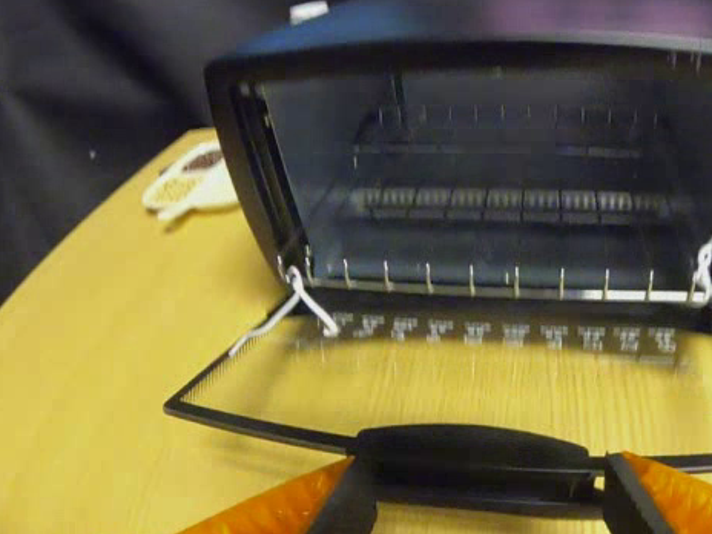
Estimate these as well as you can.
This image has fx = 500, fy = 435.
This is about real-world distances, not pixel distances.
The segment joining pixel (x=497, y=516) and pixel (x=395, y=528) has a length of 51 millimeters.
The segment joining pixel (x=105, y=283) and pixel (x=149, y=304) has a length of 90 millimeters.
The segment joining pixel (x=102, y=79) and pixel (x=700, y=293) has a length of 913 millimeters.
Measured from the camera, pixel (x=105, y=283) is 463 millimeters away.
Of pixel (x=149, y=304) and pixel (x=497, y=516), the one farther from the camera is pixel (x=149, y=304).
From the camera's viewpoint, the closer of pixel (x=102, y=79) and pixel (x=395, y=528) is pixel (x=395, y=528).
